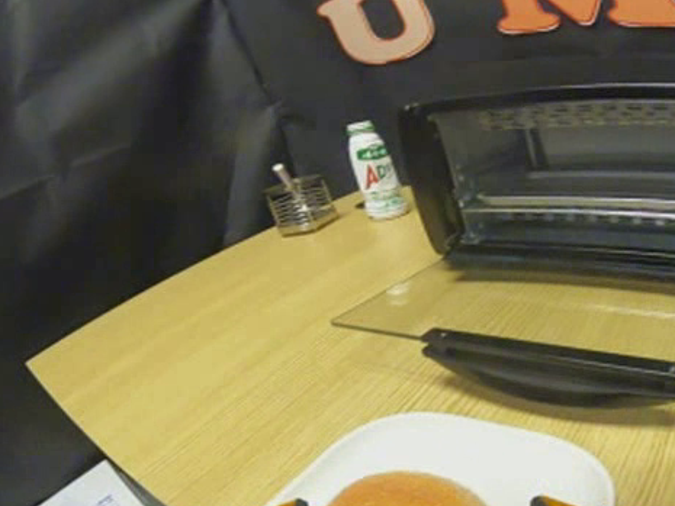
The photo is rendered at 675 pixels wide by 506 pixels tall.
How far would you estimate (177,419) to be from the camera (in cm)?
34.0

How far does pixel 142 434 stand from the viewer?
13.12 inches

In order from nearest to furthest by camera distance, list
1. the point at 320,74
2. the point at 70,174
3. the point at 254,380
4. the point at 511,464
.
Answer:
the point at 511,464, the point at 254,380, the point at 70,174, the point at 320,74

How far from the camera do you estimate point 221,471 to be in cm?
26.3

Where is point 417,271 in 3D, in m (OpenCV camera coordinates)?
(0.081, 0.021, 0.481)

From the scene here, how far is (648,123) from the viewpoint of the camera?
10.43 inches

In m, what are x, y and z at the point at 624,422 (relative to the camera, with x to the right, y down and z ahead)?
(0.144, 0.094, 0.192)

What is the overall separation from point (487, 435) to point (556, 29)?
88.4cm

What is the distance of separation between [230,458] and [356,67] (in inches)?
42.31

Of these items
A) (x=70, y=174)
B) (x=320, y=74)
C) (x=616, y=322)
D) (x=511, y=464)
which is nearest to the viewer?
(x=511, y=464)

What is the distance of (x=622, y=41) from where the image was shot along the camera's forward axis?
2.241 ft

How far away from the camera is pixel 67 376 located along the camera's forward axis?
0.507 meters

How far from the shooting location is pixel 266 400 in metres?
0.326

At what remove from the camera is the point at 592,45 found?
727mm

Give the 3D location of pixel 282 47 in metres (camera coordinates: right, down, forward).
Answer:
(-0.174, -0.657, 1.189)

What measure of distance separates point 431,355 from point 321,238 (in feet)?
1.633

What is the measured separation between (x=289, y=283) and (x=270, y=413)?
26.3 centimetres

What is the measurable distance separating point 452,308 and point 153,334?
0.366 metres

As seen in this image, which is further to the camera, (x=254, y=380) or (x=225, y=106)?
(x=225, y=106)

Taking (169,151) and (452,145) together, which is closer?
(452,145)

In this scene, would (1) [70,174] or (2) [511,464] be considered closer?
(2) [511,464]

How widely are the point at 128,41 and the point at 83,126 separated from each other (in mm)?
288

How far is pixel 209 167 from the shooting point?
1.196 meters
